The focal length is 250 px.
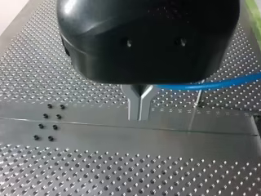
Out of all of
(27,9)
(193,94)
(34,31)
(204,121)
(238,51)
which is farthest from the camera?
(27,9)

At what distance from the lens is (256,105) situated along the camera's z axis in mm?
569

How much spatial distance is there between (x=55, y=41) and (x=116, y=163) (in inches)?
18.48

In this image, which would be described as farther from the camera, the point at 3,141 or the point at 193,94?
the point at 193,94

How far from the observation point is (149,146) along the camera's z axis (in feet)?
1.598

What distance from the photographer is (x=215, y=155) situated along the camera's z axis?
474mm

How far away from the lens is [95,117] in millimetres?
542

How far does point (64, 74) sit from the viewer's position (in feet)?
2.134

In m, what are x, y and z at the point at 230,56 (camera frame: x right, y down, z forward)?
(0.273, -0.113, 0.699)

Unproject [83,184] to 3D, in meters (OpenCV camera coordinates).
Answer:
(-0.083, 0.152, 0.431)

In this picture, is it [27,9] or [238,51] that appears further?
[27,9]

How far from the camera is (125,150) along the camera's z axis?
48.0 centimetres

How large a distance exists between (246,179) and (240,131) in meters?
0.105

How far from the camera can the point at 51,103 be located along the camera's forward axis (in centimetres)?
57.2

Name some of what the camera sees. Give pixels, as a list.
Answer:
- blue cable [225, 83]

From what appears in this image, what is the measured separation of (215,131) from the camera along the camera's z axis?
0.514 metres

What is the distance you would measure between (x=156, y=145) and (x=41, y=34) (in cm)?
54.4

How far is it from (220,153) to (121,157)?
0.621ft
